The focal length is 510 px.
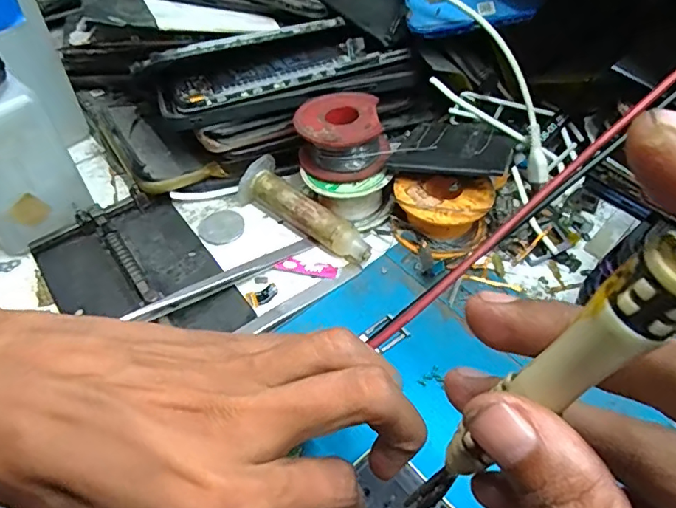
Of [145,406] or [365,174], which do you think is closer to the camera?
[145,406]

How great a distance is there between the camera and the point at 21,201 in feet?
0.875

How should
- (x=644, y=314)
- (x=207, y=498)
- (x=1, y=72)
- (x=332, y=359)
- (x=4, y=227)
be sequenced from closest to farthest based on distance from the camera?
1. (x=644, y=314)
2. (x=207, y=498)
3. (x=332, y=359)
4. (x=1, y=72)
5. (x=4, y=227)

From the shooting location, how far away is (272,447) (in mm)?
149

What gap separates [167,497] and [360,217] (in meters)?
0.191

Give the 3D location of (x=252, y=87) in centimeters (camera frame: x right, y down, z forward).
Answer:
(-4.9, -9.4, 29.0)

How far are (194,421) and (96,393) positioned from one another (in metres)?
0.029

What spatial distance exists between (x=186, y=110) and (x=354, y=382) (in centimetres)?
19.9

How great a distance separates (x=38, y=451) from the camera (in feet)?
0.468

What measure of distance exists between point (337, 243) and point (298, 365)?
125 mm

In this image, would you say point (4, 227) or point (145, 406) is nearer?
point (145, 406)

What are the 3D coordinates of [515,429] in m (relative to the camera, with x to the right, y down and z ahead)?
(0.034, 0.034, 0.098)

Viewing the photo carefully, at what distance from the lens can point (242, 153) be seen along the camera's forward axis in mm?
305

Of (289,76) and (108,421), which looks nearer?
(108,421)

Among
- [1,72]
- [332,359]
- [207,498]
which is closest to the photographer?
[207,498]

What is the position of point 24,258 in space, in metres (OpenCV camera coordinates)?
(-0.174, 0.003, 0.285)

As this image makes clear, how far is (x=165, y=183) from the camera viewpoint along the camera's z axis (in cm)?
30.4

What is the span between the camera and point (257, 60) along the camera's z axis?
314mm

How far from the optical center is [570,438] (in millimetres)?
97

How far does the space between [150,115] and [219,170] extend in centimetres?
7.1

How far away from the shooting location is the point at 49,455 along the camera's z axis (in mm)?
142

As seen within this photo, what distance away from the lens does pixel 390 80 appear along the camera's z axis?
1.032 ft
